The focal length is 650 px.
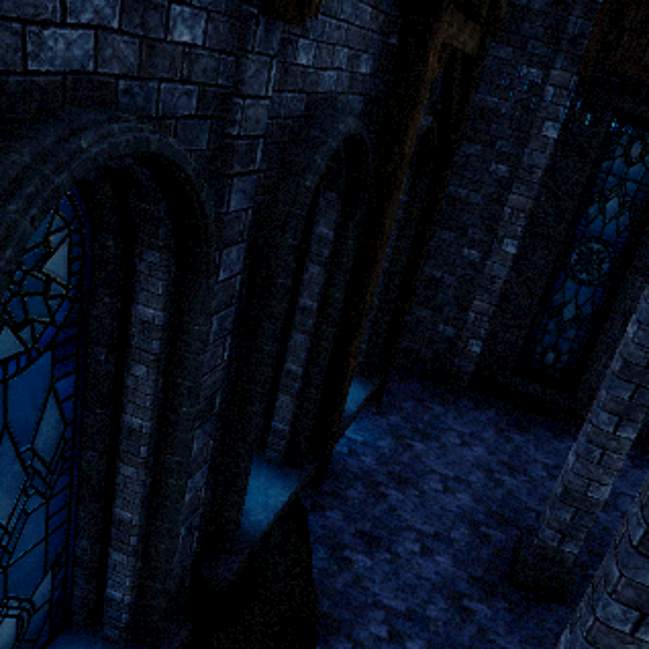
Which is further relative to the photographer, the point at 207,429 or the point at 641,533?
the point at 207,429

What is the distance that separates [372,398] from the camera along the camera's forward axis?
1120 centimetres

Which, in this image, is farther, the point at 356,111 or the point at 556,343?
the point at 556,343

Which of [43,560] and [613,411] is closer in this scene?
[43,560]

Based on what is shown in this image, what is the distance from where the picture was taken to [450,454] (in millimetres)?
10151

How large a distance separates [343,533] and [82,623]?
3.47m

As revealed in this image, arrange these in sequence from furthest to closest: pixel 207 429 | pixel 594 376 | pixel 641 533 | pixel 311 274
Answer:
pixel 594 376 → pixel 311 274 → pixel 207 429 → pixel 641 533

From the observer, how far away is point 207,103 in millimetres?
3915

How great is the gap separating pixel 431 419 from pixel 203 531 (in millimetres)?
5753

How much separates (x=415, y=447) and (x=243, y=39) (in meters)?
7.34

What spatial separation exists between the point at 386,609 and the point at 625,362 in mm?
3680

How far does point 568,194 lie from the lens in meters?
10.9

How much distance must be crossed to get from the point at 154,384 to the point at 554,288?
9.12 meters

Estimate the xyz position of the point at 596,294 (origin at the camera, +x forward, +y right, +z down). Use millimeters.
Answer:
(11378, 4918, -491)

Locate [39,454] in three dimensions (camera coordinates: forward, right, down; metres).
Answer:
(4.17, -1.74, 0.83)

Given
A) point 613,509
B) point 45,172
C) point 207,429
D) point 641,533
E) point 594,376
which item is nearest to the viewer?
point 45,172

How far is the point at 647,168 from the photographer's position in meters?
10.6

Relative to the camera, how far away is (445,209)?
11.5 metres

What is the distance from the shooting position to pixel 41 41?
2.70 metres

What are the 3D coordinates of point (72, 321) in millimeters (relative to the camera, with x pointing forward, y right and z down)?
(4069, -1476, 8)

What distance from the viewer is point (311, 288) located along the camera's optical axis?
6988 millimetres

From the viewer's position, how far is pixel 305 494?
8460 mm

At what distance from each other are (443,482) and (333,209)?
473cm
